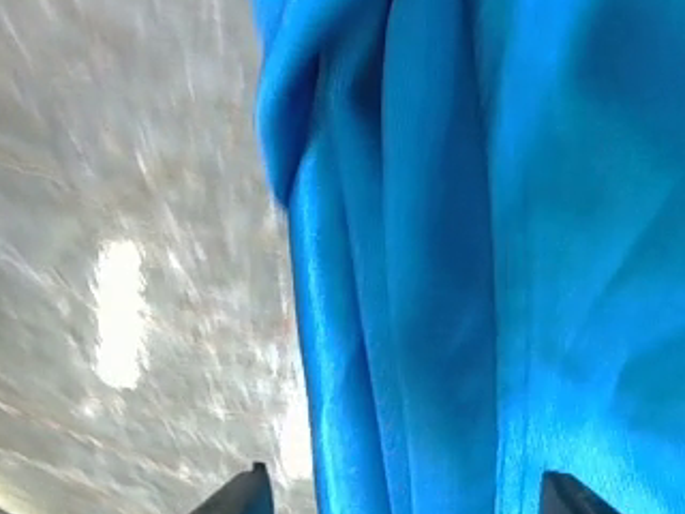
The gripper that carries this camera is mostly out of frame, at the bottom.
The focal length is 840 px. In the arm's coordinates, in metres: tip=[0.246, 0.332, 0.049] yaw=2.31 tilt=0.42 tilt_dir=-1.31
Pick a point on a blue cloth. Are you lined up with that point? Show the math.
Blue cloth: pixel (555, 80)
Going straight down, the gripper lands at: (441, 421)
Error right in the image ~ 0.014 m
Error up in the image ~ 0.066 m
Image right, in the arm's axes = (cos(yaw), sin(yaw)) = (cos(2.31), sin(2.31)) = (-0.674, 0.739)
Image up, in the arm's axes = (-sin(yaw), cos(yaw)) = (-0.739, -0.674)
Move = error right * image right + error up * image up = 0.014 * (-0.674, 0.739) + 0.066 * (-0.739, -0.674) = (-0.058, -0.034) m
Goal = tip + move = (0.246, 0.332) + (-0.058, -0.034) = (0.188, 0.298) m
Length of the move = sqrt((-0.058)**2 + (-0.034)**2) = 0.067 m
Lined up (within 0.02 m)? 0.067 >= 0.02, so no
